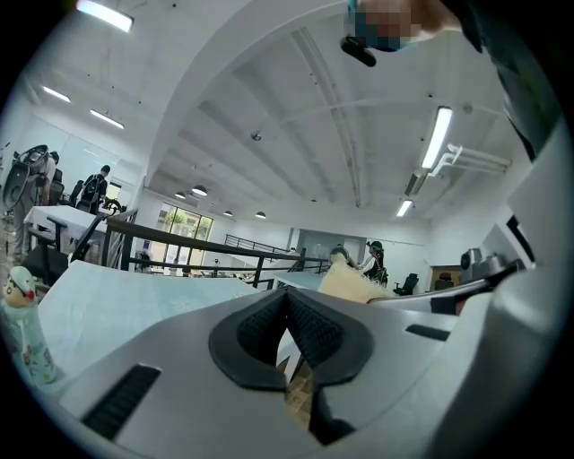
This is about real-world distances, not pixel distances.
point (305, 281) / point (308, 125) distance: 2.91 metres
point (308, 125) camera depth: 2.39 metres
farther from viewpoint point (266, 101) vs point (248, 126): point (248, 126)
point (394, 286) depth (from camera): 3.93 metres
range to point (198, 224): 6.59 metres
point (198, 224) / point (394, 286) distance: 9.36 metres
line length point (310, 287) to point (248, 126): 3.51 metres
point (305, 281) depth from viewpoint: 1.72 metres
